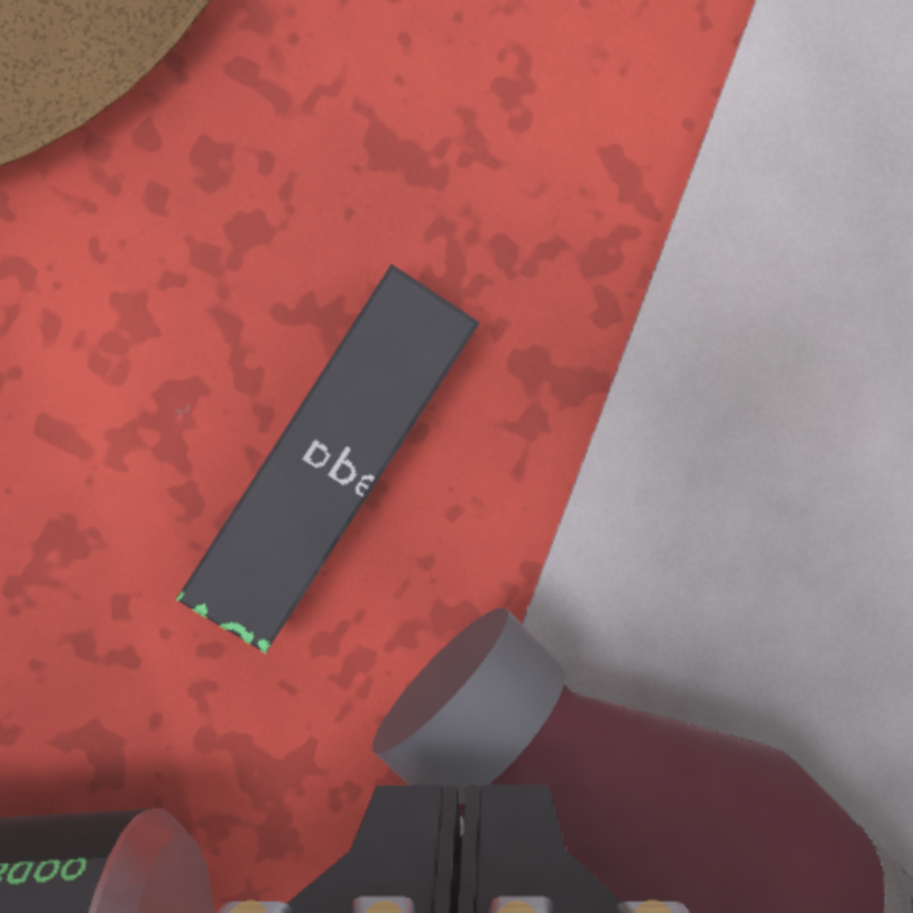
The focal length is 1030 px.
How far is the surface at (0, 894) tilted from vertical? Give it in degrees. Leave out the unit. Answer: 19
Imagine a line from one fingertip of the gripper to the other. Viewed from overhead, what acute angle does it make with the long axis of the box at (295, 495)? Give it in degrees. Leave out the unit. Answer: 56
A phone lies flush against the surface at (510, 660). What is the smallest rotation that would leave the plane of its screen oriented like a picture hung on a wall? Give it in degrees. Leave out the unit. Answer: 40
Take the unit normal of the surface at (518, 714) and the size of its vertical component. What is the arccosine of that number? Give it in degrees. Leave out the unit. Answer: 28
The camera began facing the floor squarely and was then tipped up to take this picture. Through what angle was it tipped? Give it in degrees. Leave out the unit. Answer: 6
